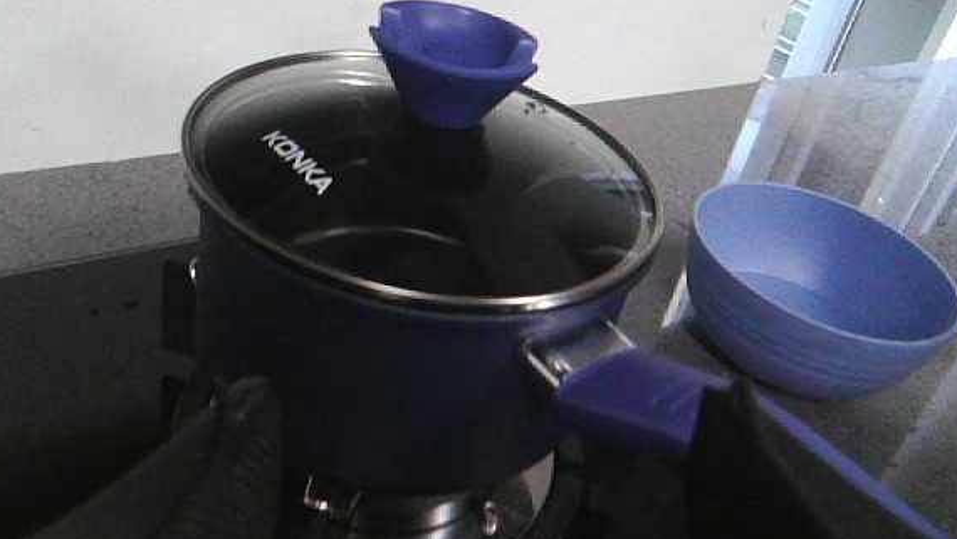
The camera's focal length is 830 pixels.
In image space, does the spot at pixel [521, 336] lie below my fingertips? no
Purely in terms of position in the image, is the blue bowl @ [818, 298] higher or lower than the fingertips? higher
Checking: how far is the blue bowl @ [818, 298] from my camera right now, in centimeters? around 51.7 cm
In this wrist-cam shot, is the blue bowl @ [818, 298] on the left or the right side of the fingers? right
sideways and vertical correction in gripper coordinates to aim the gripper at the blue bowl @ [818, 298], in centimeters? right: 20.8 cm, down: 16.3 cm
